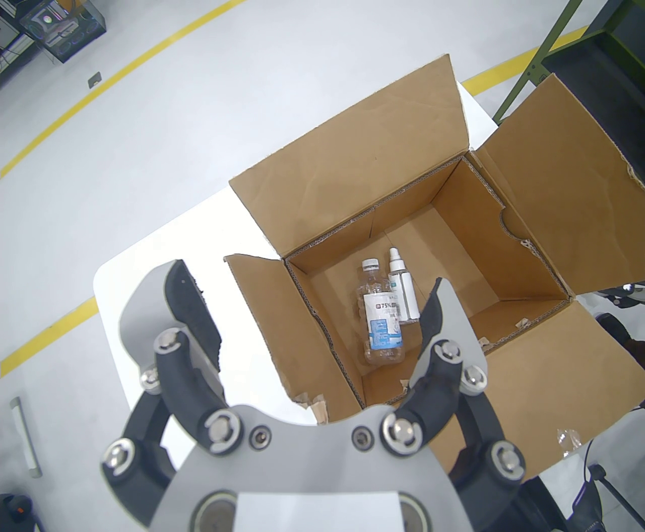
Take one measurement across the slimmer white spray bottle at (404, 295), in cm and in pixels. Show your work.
Actual size ≈ 13.9 cm
Endpoints: (393, 247), (411, 322)
Size in pixels = √((411 - 393)² + (322 - 247)²) = 77 px
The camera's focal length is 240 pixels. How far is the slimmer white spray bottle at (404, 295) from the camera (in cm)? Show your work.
Depth = focal length × actual size / size in pixels = 240 × 13.9 / 77 = 43.3 cm
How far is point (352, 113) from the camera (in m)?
0.277
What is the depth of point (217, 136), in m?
1.332
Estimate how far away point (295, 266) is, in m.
0.394
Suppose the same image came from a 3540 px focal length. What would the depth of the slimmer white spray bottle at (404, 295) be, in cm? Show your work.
Depth = focal length × actual size / size in pixels = 3540 × 13.9 / 77 = 639.0 cm
